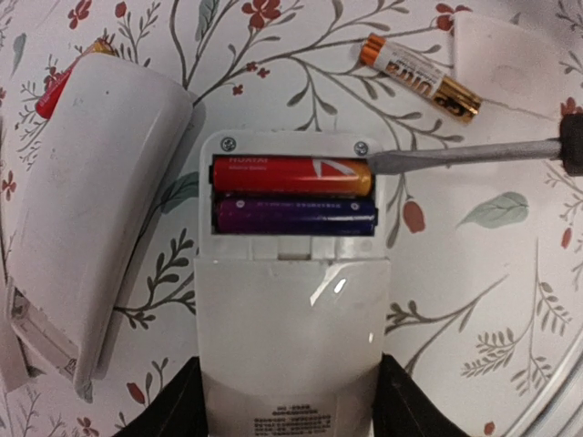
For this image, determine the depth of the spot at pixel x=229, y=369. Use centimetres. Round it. I'd estimate 8cm.
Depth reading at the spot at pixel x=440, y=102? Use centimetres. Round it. Roughly 9cm.
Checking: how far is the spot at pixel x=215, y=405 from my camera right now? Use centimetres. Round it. 8cm or so.
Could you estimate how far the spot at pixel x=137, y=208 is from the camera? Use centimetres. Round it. Depth: 9cm.
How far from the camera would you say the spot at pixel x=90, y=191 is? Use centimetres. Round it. 9cm or so.
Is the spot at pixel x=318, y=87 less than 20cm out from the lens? Yes.
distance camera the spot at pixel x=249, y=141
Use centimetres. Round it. It's roughly 8cm from the lens.
